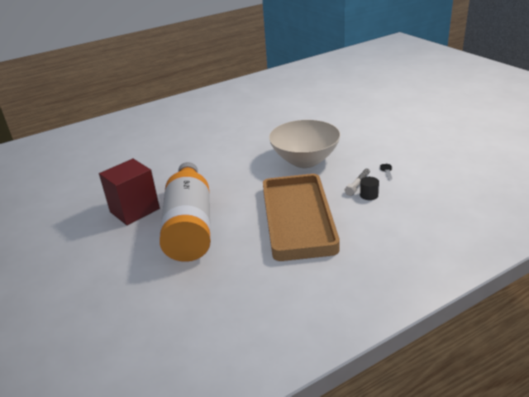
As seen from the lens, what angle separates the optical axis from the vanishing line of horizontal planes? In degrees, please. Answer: 34 deg
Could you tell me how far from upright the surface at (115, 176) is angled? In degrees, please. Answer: 90 deg
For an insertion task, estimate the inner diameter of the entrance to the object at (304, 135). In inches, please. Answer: 4.4 inches
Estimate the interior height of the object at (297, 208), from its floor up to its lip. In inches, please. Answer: 0.5 inches
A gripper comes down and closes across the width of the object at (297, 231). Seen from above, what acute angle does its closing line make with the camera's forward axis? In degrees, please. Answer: 86 deg
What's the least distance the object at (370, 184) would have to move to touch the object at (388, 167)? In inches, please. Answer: 1.5 inches
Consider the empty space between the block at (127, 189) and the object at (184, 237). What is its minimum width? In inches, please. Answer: 0.6 inches
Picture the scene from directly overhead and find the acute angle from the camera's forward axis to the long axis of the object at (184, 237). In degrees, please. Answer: 3 deg
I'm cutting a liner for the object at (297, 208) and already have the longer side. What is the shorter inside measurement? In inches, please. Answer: 3.0 inches
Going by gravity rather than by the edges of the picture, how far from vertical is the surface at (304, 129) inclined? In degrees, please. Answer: 29 deg
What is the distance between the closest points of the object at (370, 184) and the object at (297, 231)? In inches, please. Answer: 2.1 inches
